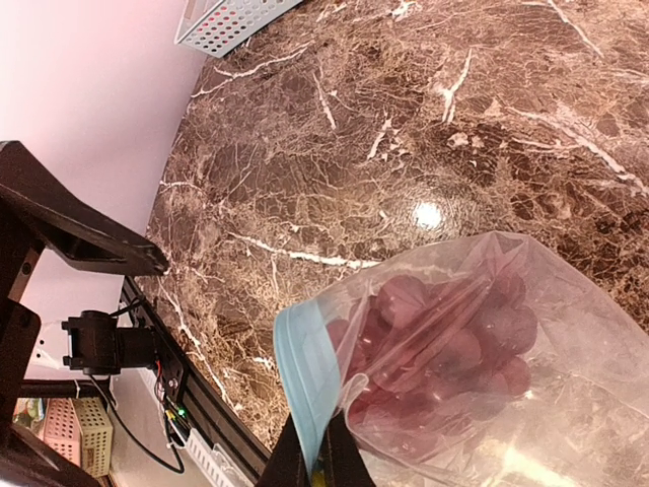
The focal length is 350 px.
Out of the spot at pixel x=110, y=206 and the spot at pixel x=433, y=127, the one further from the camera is the spot at pixel x=110, y=206.
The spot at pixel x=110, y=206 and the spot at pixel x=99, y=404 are 18.4 in apart.
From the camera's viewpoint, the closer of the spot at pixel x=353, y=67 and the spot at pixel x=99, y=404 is the spot at pixel x=353, y=67.
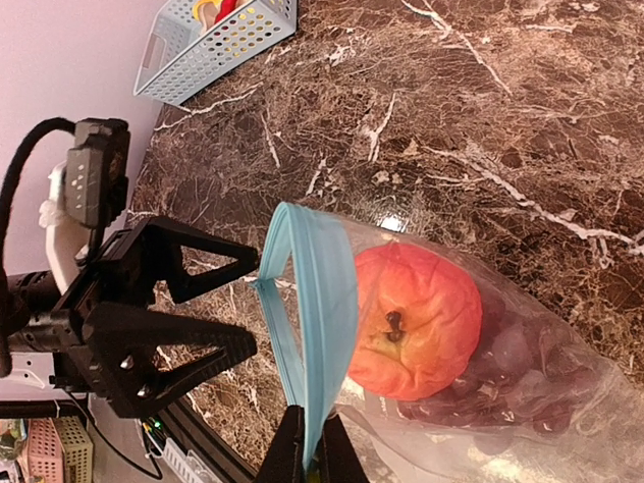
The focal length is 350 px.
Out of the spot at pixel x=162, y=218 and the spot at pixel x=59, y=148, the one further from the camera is the spot at pixel x=59, y=148.
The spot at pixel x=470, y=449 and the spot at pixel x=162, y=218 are 10.3 in apart.
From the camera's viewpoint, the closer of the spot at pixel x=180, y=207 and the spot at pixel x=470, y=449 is the spot at pixel x=470, y=449.
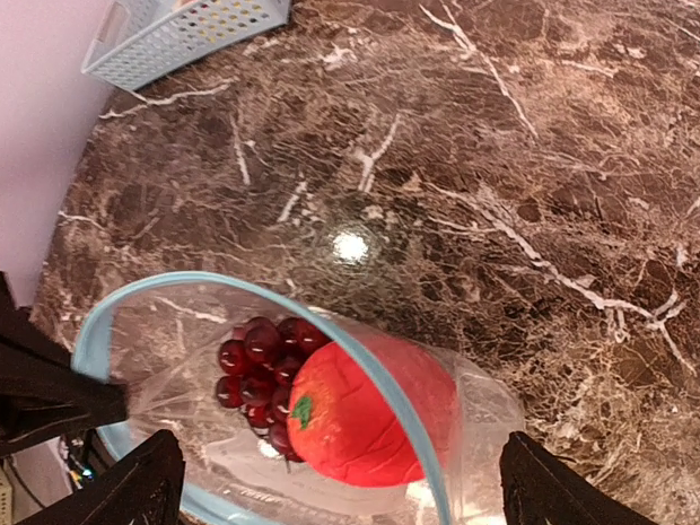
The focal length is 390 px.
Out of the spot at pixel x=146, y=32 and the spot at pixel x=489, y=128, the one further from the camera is the spot at pixel x=146, y=32.
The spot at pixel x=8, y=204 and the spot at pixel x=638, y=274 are 29.8 in apart.
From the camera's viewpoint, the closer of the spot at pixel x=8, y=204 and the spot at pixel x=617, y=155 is the spot at pixel x=617, y=155.
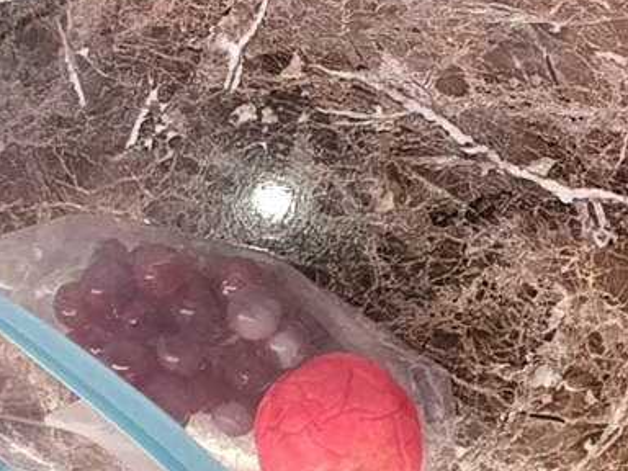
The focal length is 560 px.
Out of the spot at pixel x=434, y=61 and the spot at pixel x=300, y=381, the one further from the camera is the spot at pixel x=434, y=61.
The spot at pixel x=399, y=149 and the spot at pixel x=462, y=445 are 5.6 in apart.
